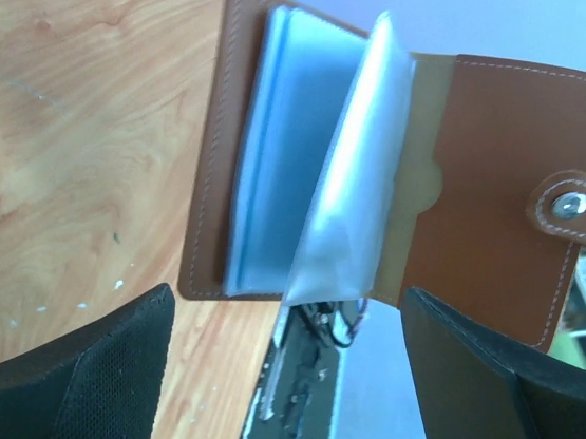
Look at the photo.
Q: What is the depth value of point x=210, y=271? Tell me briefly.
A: In camera coordinates, point x=210, y=271 has a depth of 15.0cm.
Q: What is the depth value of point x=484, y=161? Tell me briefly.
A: In camera coordinates, point x=484, y=161 has a depth of 17.0cm.
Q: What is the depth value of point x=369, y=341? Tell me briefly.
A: In camera coordinates, point x=369, y=341 has a depth of 58.6cm.
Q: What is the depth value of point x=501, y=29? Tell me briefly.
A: In camera coordinates, point x=501, y=29 has a depth of 61.3cm.
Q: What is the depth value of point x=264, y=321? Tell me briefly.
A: In camera coordinates, point x=264, y=321 has a depth of 36.5cm.
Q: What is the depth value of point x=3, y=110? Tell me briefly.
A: In camera coordinates, point x=3, y=110 has a depth of 20.6cm.
